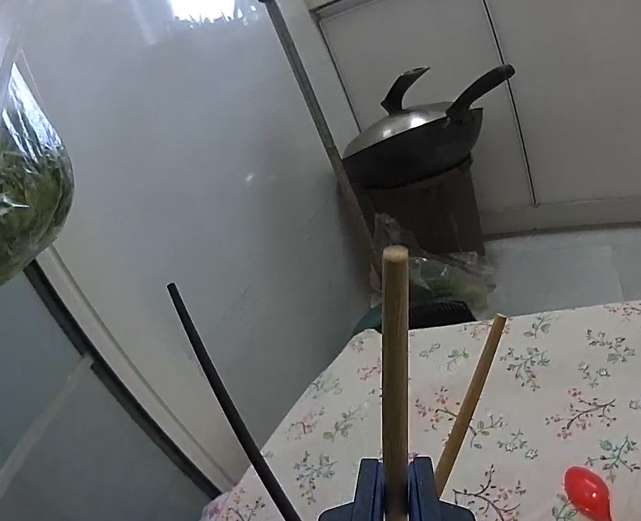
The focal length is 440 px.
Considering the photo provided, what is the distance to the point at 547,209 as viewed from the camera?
1012mm

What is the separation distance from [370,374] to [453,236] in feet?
1.83

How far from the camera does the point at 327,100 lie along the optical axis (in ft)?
3.28

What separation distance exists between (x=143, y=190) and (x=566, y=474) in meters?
0.56

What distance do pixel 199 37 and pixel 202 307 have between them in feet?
1.50

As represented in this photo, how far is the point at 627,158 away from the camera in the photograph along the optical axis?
0.85 metres

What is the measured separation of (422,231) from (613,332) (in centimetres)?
59.2

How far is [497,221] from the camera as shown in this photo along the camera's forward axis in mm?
1093

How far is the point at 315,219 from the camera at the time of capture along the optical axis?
890mm

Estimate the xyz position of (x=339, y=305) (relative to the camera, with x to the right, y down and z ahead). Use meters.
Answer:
(0.041, 0.095, 0.921)

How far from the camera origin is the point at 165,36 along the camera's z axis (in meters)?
0.59

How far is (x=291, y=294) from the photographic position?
2.596 feet

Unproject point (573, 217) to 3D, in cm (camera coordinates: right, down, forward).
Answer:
(63.6, -13.9, 99.0)

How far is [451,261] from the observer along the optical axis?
33.68 inches

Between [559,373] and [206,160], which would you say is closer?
[559,373]

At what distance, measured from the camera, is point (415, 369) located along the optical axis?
40.7cm

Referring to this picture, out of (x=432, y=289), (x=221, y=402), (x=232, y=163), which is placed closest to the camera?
(x=221, y=402)

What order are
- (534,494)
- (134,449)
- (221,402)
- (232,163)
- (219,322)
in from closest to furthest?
(221,402) → (534,494) → (134,449) → (219,322) → (232,163)

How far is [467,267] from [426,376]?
0.53 meters

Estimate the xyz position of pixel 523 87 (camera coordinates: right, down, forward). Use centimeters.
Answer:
(44.1, -42.7, 88.4)

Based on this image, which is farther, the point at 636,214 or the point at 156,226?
the point at 636,214

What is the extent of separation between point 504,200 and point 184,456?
3.170 ft

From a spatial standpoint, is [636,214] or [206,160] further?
[636,214]
